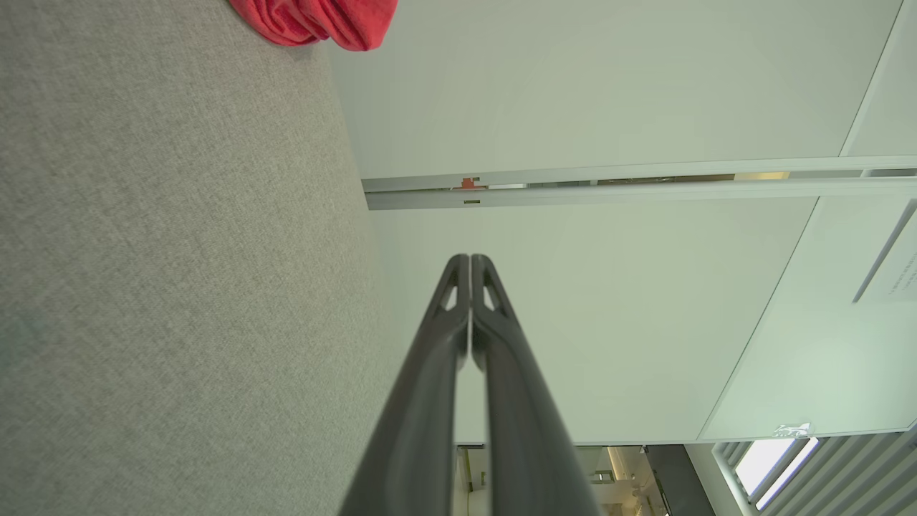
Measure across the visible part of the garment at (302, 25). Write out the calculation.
Real span ~ 9.3 cm
Opposite edges: (251, 25), (388, 25)
Apparent span = 388 - 251 = 137 px
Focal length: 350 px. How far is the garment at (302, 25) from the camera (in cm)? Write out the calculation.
Distance = focal length * real span / apparent span = 350 * 9.3 / 137 = 23.8 cm
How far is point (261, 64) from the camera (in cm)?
23.4
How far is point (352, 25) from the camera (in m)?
0.25
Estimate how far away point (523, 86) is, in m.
0.64
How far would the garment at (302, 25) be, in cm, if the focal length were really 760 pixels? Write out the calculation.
Distance = focal length * real span / apparent span = 760 * 9.3 / 137 = 51.6 cm
